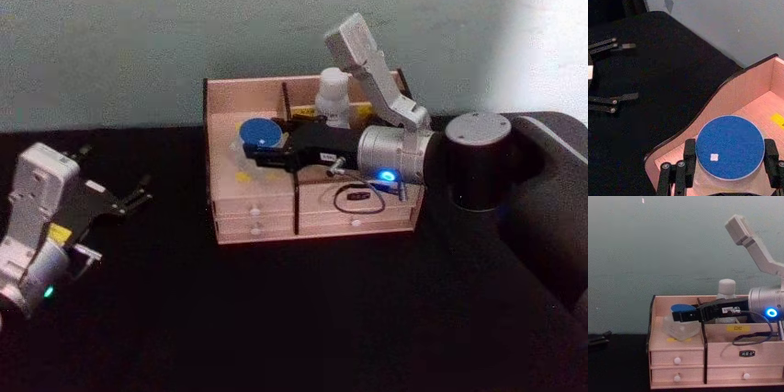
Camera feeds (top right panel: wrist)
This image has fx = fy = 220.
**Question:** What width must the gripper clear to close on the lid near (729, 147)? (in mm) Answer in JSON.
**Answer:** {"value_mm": 45}

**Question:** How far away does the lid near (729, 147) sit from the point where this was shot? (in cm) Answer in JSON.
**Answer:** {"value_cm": 14.9}

